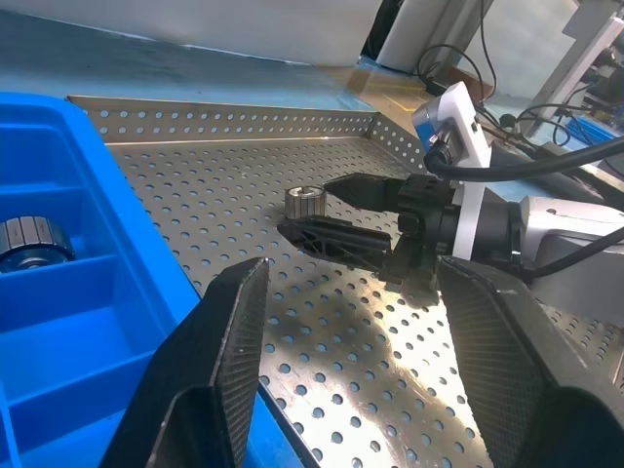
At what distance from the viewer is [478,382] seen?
0.081 metres

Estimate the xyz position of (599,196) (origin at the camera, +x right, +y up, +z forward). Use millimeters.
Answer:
(474, 69, 629)

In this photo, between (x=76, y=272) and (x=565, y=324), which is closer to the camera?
(x=76, y=272)

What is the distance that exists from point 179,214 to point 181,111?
0.415 ft

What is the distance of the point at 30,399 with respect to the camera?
12.1cm

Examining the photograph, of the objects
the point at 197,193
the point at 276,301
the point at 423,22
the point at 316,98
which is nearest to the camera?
the point at 276,301

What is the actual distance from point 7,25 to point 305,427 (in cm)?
49.4

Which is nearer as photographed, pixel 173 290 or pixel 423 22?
pixel 173 290

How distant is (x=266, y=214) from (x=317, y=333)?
0.374ft

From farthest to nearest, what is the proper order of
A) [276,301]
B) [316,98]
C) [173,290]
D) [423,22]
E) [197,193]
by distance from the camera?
[423,22], [316,98], [197,193], [276,301], [173,290]

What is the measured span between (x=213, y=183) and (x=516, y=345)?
285 millimetres

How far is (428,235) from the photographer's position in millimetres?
223

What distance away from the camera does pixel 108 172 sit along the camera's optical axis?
0.193m

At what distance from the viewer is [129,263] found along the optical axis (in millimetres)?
168

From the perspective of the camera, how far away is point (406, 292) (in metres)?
0.303

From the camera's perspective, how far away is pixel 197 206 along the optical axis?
0.285 metres

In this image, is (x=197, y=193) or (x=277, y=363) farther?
(x=197, y=193)

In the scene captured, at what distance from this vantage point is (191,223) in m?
0.267

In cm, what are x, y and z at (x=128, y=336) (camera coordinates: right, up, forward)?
(-8.9, -4.8, 18.4)

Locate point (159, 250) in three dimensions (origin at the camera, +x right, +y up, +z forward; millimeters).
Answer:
(-66, -5, 165)

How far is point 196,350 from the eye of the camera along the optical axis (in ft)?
0.215

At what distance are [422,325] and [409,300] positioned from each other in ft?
0.073

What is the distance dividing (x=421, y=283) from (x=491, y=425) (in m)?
0.169
